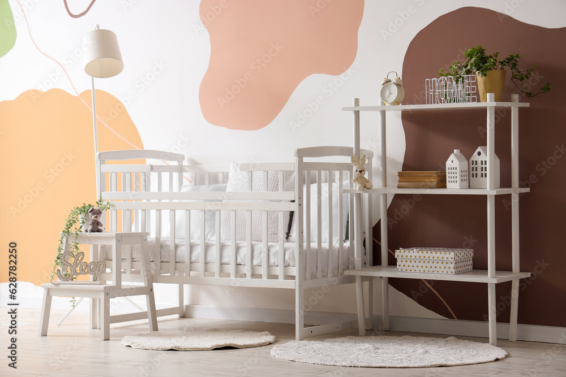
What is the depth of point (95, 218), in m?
5.534
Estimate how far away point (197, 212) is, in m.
6.169
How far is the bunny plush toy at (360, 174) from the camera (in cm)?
523.4
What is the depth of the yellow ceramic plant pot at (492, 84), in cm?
502.6
